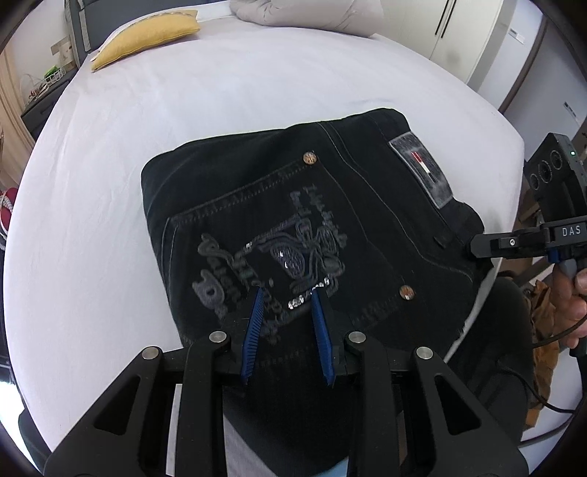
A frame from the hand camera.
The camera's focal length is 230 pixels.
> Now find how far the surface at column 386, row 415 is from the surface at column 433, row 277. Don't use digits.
Eleven centimetres.
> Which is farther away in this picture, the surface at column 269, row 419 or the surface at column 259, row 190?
The surface at column 259, row 190.
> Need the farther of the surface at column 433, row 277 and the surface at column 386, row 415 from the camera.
The surface at column 433, row 277.
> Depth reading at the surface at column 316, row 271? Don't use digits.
Twelve centimetres.
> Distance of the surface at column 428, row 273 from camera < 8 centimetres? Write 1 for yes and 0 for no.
0
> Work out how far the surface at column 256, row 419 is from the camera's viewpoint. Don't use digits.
Nine centimetres.
